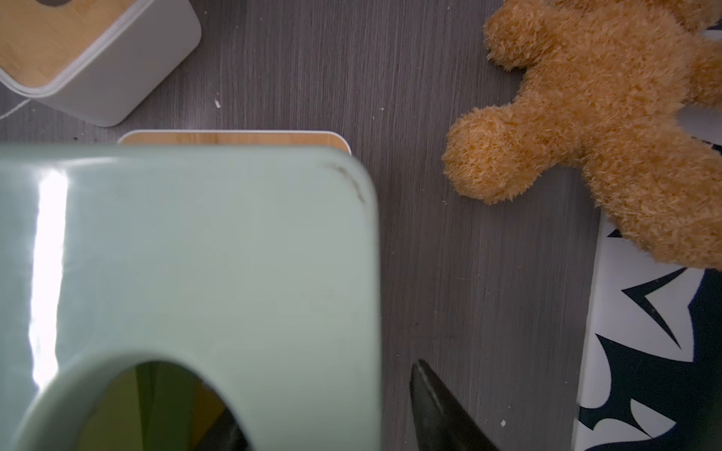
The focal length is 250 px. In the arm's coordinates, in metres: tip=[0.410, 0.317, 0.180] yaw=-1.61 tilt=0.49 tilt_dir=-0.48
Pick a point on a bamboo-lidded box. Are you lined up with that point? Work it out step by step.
Bamboo-lidded box: pixel (88, 53)
Spot straight below the gripper: (313, 276)
Error right in the picture ≈ -0.144 m
Error up in the picture ≈ 0.148 m
Picture right, in the arm's axes = (cos(yaw), sin(yaw)) = (cos(-1.61), sin(-1.61)) = (-0.039, -0.999)
Picture up, in the arm's axes = (-sin(yaw), cos(yaw)) = (0.999, -0.039)
Move = error right × picture right + error up × picture up = -0.144 × (-0.039, -0.999) + 0.148 × (0.999, -0.039) = (0.153, 0.138) m
New position = tip + move = (0.410, 0.317) + (0.153, 0.138) = (0.563, 0.455) m
Distance to move = √(0.153² + 0.138²) = 0.206 m
Lined up (within 0.02 m)? 0.206 ≥ 0.02, so no
